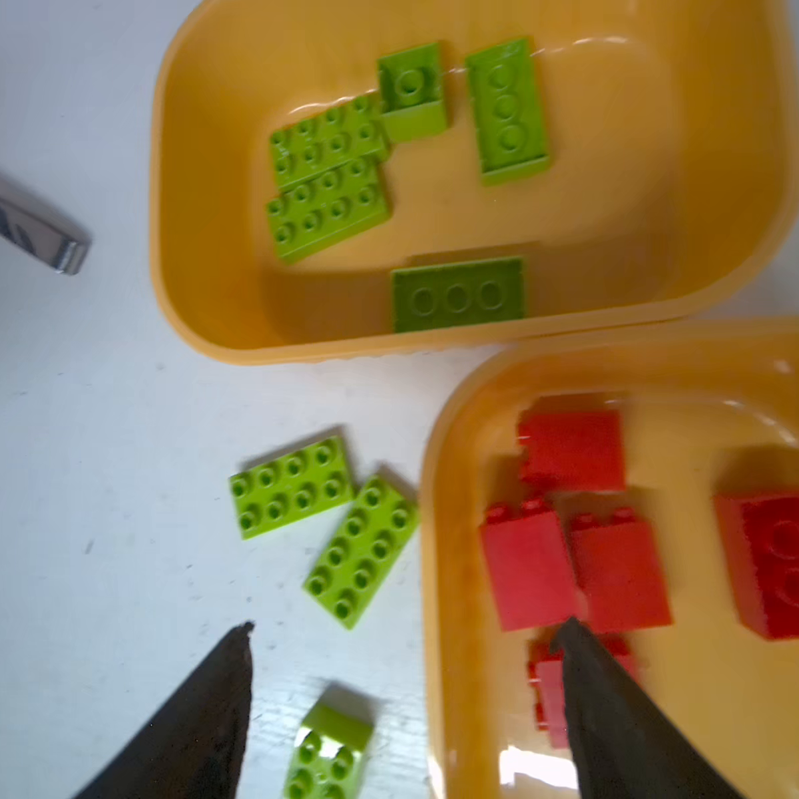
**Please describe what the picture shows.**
The picture shows two yellow-orange bins on a pale surface, one holding green toy bricks and the other holding red ones, with a few more green bricks lying outside the bins and dark gripper fingers at the lower edge.

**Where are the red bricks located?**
The red bricks are in the yellow-orange bin at the lower right.

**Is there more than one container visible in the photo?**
Yes, more than one container is visible.

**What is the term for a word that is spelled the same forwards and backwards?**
A palindrome

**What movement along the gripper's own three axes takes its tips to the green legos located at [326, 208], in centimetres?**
4.1 centimeters left / 6.2 centimeters up / 19.1 centimeters forward

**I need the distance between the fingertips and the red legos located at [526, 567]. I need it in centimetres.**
9.7 centimeters

